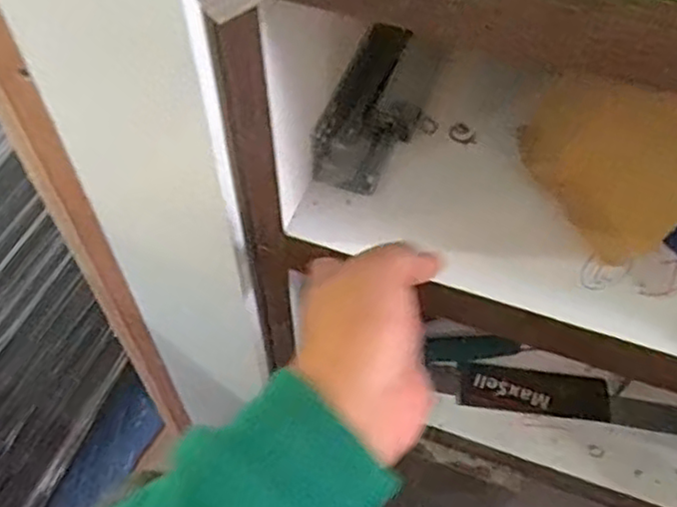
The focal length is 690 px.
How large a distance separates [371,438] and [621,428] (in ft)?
1.267

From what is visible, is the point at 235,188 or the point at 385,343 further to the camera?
the point at 235,188

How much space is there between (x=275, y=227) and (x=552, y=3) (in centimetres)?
23.5

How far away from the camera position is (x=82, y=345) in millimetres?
841

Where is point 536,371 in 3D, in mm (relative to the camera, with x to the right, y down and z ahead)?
(180, 107, 625)

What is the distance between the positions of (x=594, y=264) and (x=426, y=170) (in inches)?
5.09

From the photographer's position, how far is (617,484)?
0.578m

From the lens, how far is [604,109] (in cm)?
39.4

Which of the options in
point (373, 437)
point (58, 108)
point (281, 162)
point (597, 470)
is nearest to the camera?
point (373, 437)

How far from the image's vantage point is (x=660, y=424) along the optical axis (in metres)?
0.605

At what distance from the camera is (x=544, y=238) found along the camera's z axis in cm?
45.3

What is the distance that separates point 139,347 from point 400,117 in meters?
0.341

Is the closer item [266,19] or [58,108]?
[266,19]

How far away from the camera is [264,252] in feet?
1.544

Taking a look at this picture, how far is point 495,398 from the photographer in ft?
2.020

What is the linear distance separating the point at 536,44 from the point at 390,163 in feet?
0.715

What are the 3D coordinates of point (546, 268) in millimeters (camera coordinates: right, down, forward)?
(133, 10, 441)

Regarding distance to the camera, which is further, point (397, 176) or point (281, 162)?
point (397, 176)

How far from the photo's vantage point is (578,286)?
0.431 m

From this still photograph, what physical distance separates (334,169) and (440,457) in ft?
0.954

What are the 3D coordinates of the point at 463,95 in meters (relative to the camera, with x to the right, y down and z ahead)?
(0.097, -0.122, 0.531)

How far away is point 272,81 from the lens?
353 mm

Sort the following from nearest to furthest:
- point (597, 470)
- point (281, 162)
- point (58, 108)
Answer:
1. point (281, 162)
2. point (58, 108)
3. point (597, 470)
